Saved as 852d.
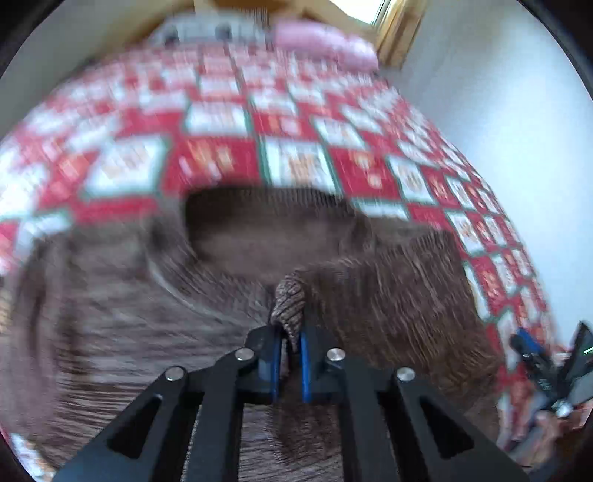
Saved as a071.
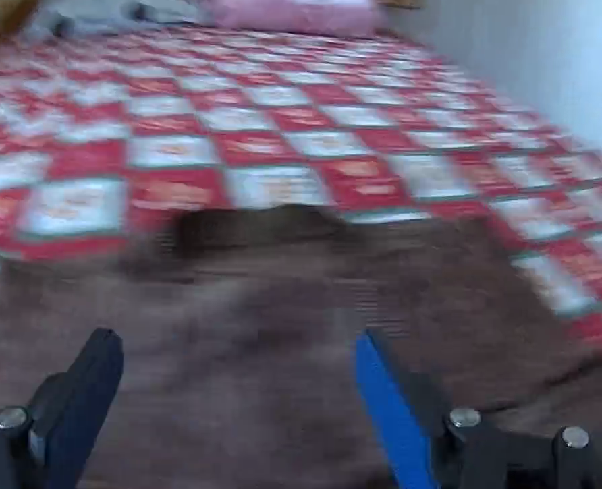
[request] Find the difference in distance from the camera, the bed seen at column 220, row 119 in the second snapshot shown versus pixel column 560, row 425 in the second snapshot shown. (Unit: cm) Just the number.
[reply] 33.1
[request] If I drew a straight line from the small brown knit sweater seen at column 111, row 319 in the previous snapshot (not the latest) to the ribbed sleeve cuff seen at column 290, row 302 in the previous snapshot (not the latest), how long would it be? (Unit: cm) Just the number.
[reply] 11.5
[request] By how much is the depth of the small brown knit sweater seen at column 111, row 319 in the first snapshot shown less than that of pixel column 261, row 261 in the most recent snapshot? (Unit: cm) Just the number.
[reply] 18.5
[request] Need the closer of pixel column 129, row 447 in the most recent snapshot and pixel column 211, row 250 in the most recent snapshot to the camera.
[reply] pixel column 129, row 447 in the most recent snapshot
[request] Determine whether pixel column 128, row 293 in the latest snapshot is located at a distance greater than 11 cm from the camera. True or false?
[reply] True
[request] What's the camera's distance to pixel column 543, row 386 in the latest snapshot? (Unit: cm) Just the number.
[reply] 22.5
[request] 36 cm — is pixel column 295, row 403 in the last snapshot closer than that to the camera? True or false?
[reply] True
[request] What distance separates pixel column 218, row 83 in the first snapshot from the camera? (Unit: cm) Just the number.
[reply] 34.6
